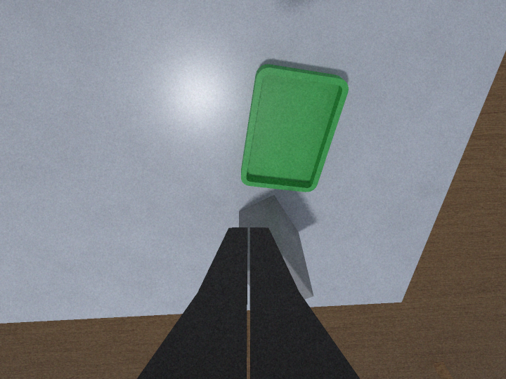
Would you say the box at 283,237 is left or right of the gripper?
right
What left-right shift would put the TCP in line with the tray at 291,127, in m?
right: 0.041 m
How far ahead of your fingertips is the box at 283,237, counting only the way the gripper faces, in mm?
145 mm
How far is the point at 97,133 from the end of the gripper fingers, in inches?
9.4 in
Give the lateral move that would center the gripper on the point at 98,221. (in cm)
left: 17.6 cm
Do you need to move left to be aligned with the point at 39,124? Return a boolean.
true
